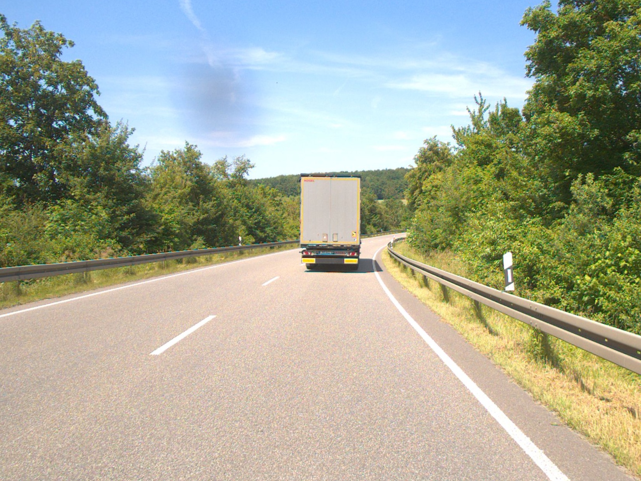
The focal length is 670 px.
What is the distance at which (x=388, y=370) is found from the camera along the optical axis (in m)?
7.74

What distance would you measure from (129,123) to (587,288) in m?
24.7

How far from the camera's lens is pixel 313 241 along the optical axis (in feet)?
89.1

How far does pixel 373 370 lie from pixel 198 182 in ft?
136

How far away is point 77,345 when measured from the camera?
9.32m

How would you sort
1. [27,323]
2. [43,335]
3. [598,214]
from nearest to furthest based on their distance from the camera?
[43,335] < [27,323] < [598,214]

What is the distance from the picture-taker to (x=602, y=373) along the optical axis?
8.27 meters

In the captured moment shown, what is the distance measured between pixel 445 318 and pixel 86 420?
8.02m

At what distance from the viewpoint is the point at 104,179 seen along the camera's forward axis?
3393 centimetres

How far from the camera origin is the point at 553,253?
15.7 meters

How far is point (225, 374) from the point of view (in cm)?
741

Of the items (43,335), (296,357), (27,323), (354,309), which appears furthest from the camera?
(354,309)

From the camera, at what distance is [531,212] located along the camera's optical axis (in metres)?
20.6

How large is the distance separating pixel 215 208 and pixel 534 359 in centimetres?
4153

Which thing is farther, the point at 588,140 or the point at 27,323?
the point at 588,140

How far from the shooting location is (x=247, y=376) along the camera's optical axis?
24.1ft

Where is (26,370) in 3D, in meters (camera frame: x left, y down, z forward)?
(3.28, 1.38, 7.56)

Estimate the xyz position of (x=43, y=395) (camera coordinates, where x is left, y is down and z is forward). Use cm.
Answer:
(265, 141, 649)

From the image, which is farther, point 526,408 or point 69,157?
point 69,157

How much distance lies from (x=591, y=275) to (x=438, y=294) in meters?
3.82

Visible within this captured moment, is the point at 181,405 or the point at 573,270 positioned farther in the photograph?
the point at 573,270

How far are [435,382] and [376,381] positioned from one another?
63 cm

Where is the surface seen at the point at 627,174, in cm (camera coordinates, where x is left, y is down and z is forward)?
(-808, -165, 1733)
